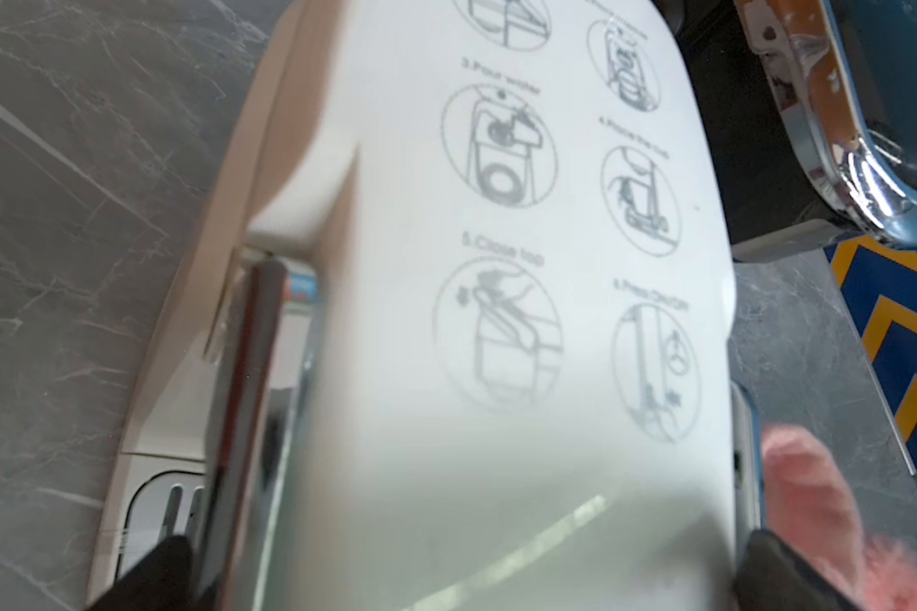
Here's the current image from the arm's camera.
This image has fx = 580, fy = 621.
In gripper-forward terms, how far away is the white coffee machine @ x=468, y=264 from the tips? 0.5 in.
what's the in-plane offset to the white coffee machine @ x=468, y=264 from the tool tip's line Left 0.0 in, up 1.8 in.
